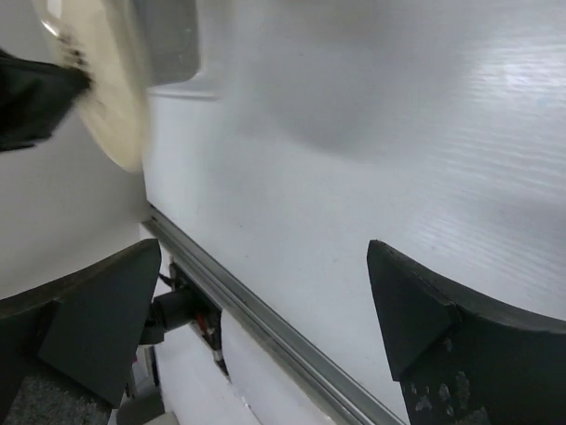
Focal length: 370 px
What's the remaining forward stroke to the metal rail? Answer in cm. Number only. 1.7
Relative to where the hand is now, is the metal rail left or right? right
